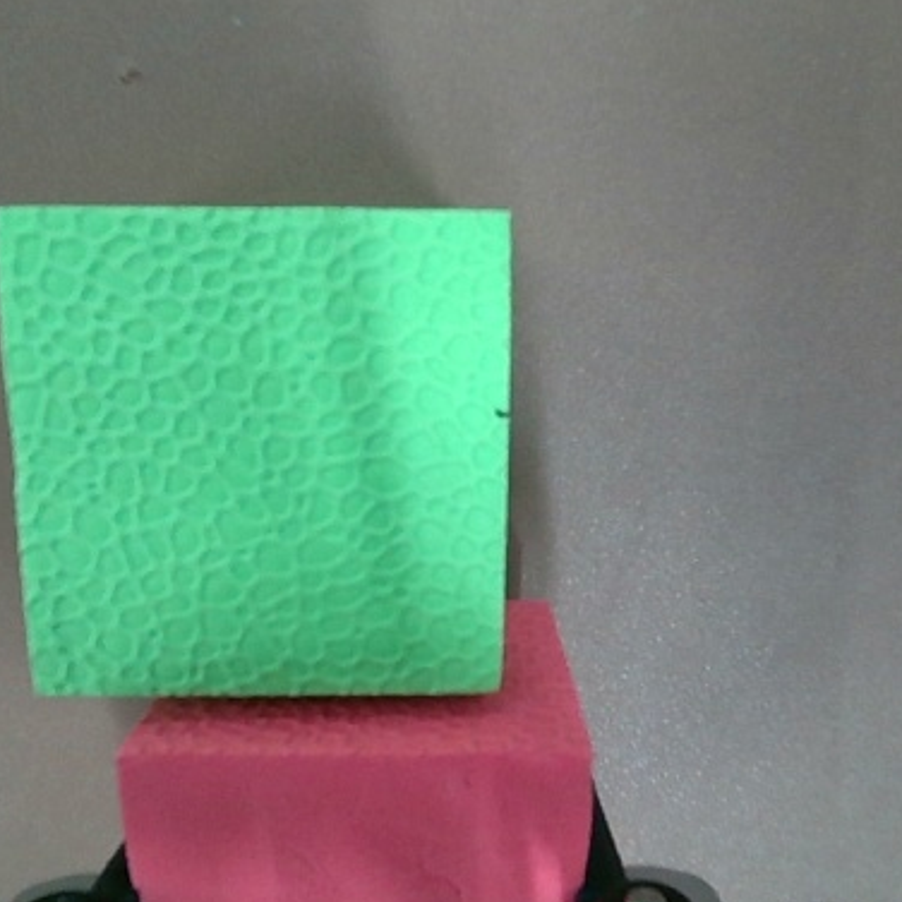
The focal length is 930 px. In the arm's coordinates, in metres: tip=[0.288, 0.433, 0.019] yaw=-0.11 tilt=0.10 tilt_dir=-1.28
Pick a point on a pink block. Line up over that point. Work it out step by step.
Pink block: pixel (361, 869)
Spot straight below the gripper: (376, 816)
Error right in the image ~ 0.000 m
Error up in the image ~ 0.019 m (measured parallel to the ground, though from here the point appears below the landing spot)
Image right, in the arm's axes = (cos(yaw), sin(yaw)) = (cos(-0.11), sin(-0.11)) = (0.994, -0.110)
Image up, in the arm's axes = (-sin(yaw), cos(yaw)) = (0.110, 0.994)
Move = error right * image right + error up * image up = 0.000 * (0.994, -0.110) + 0.019 * (0.110, 0.994) = (0.002, 0.019) m
New position = tip + move = (0.288, 0.433) + (0.002, 0.019) = (0.290, 0.452) m
Length of the move = sqrt(0.002**2 + 0.019**2) = 0.019 m
Lined up to begin with (within 0.02 m)? 0.019 < 0.02, so yes
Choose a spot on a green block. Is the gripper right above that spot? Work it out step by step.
Green block: pixel (257, 392)
Spot straight below the gripper: (376, 816)
Error right in the image ~ -0.012 m
Error up in the image ~ 0.079 m
Image right, in the arm's axes = (cos(yaw), sin(yaw)) = (cos(-0.11), sin(-0.11)) = (0.994, -0.110)
Image up, in the arm's axes = (-sin(yaw), cos(yaw)) = (0.110, 0.994)
Move = error right * image right + error up * image up = -0.012 * (0.994, -0.110) + 0.079 * (0.110, 0.994) = (-0.003, 0.080) m
New position = tip + move = (0.288, 0.433) + (-0.003, 0.080) = (0.285, 0.513) m
Length of the move = sqrt((-0.003)**2 + 0.080**2) = 0.080 m
Lined up (within 0.02 m)? 0.080 >= 0.02, so no
